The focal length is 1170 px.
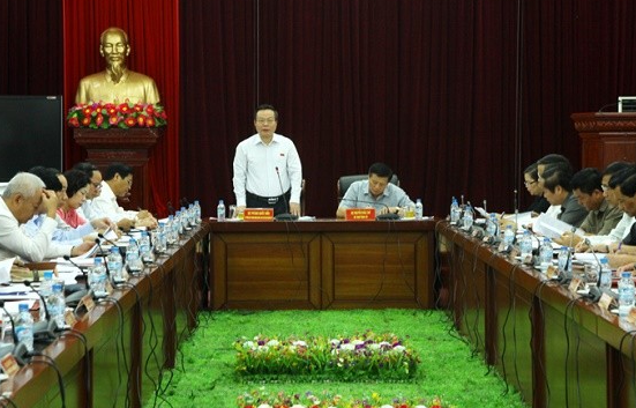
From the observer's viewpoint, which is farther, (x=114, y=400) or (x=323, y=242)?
(x=323, y=242)

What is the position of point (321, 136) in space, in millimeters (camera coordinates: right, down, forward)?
(33, -633, 11040)

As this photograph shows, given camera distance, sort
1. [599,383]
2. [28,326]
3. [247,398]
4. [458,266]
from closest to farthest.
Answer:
1. [28,326]
2. [599,383]
3. [247,398]
4. [458,266]

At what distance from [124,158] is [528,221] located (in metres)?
3.91

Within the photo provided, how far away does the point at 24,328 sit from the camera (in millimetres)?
2824

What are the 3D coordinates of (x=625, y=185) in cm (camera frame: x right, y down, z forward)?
(146, -9, 556)

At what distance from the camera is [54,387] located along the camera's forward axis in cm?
298

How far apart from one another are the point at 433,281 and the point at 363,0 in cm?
393

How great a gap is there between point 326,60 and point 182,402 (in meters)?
6.27

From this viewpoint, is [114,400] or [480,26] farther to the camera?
[480,26]

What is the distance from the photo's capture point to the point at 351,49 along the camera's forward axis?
1093 centimetres

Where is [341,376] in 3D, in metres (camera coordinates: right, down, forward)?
(0.11, 0.82, 5.56)

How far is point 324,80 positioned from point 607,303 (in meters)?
7.56

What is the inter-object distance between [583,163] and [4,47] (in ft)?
17.4

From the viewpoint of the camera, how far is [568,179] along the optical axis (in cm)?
736

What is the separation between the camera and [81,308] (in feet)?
11.9

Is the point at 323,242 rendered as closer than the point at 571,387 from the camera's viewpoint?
No

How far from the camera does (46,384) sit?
8.86ft

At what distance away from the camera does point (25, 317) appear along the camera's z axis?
9.35 feet

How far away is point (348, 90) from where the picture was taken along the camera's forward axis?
432 inches

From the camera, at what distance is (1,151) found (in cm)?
992

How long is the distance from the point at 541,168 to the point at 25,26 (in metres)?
5.29

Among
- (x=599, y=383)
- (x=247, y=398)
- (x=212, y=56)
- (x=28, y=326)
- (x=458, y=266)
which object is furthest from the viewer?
(x=212, y=56)
